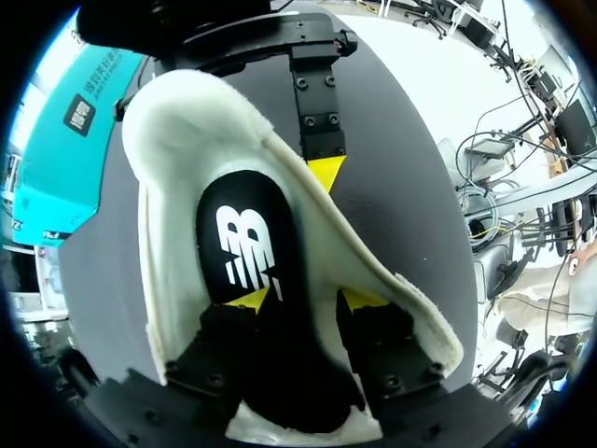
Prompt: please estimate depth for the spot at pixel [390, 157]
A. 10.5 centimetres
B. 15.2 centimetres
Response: B

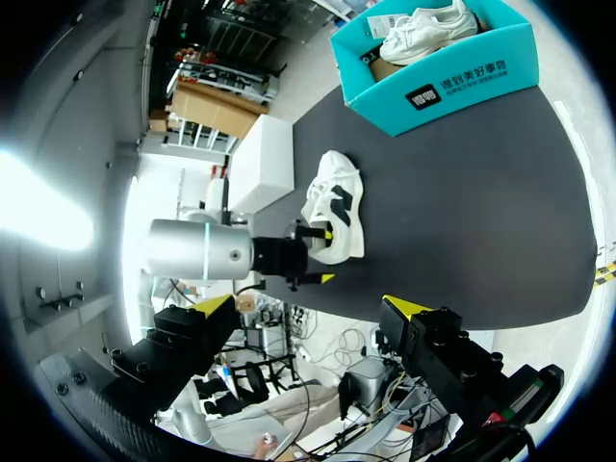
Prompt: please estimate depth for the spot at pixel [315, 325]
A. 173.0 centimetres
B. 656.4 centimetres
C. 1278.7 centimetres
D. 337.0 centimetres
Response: A

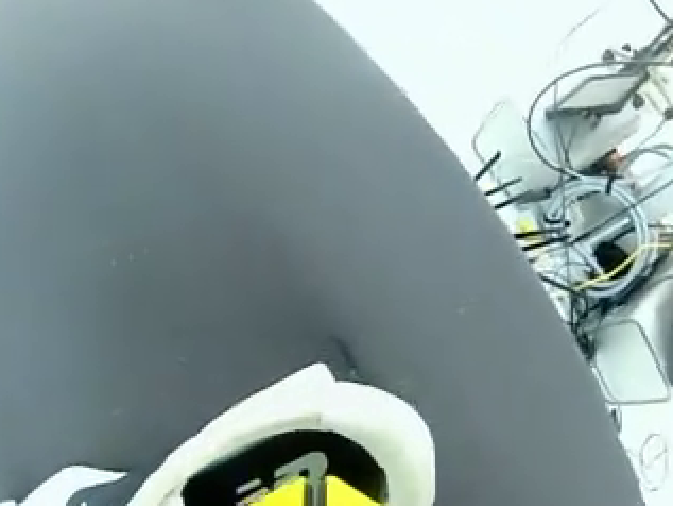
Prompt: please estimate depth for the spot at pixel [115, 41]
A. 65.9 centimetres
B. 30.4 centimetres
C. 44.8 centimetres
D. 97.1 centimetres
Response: B

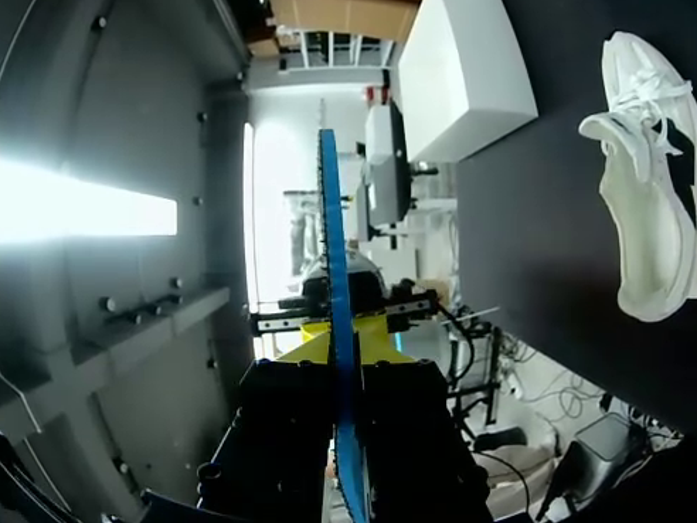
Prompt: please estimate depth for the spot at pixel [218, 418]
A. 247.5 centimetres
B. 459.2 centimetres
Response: B

